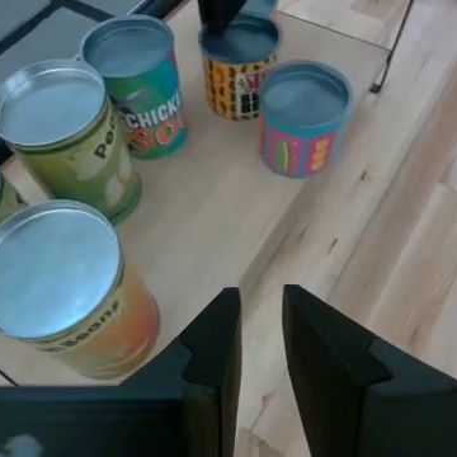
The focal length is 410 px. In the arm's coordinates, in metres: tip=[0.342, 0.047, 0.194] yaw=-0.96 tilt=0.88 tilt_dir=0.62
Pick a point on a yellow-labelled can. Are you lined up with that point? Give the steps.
Yellow-labelled can: at (238, 69)
Going straight down, the gripper lands at: (243, 409)
Gap right in the image: about 0.001 m
Gap up in the image: about 0.221 m
Image right, in the arm's axes = (cos(yaw), sin(yaw)) = (cos(-0.96), sin(-0.96)) = (0.574, -0.819)
Image up, in the arm's axes = (-sin(yaw), cos(yaw)) = (0.819, 0.574)
Move = gap right * image right + gap up * image up = 0.001 * (0.574, -0.819) + 0.221 * (0.819, 0.574) = (0.182, 0.126) m
Goal = tip + move = (0.342, 0.047) + (0.182, 0.126) = (0.524, 0.173) m
Distance to move = sqrt(0.182^2 + 0.126^2) = 0.221 m
Lined up (within 0.02 m)? 0.221 >= 0.02, so no
